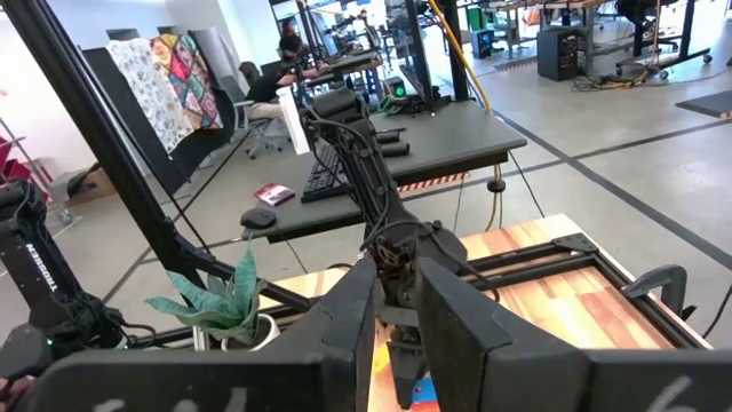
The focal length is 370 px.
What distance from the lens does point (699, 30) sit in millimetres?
4112

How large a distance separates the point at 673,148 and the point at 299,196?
8.929ft

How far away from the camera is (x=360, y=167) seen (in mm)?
549

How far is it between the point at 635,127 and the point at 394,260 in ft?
10.664

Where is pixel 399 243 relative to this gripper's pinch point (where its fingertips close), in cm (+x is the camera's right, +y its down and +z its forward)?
(4.6, 3.4, 42.8)

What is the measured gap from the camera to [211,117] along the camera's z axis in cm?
530.0

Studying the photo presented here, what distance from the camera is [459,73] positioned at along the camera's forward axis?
1.252m

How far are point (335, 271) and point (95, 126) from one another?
54.0 cm

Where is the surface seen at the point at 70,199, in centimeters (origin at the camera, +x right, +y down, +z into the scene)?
(-382.0, -9.7, 481.2)

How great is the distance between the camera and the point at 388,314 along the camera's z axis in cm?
45.3

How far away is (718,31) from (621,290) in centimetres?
535.4

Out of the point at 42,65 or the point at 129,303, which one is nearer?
the point at 42,65

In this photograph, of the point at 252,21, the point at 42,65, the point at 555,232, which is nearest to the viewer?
the point at 42,65

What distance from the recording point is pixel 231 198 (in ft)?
12.291

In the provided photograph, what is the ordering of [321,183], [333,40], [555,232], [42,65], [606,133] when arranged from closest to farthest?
[42,65]
[555,232]
[321,183]
[606,133]
[333,40]

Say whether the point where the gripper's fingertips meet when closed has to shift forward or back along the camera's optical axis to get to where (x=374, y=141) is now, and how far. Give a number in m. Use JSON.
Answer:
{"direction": "forward", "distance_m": 0.440}

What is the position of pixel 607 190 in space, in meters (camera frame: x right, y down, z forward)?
(1.531, -0.103, 2.269)

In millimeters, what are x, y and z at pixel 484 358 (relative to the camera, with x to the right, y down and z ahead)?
(22, 26, 64)

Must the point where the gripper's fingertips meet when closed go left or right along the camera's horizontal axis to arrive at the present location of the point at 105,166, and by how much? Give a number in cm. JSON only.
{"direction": "left", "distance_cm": 37.2}

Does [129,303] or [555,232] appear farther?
[129,303]

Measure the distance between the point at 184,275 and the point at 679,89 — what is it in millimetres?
4303

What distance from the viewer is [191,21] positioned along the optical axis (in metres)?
5.002

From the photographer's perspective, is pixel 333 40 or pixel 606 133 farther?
pixel 333 40

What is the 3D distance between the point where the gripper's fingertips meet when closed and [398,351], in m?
0.411

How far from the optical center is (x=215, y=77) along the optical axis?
209.37 inches

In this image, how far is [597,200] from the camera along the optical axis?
7.239 feet

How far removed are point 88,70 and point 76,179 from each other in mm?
5505
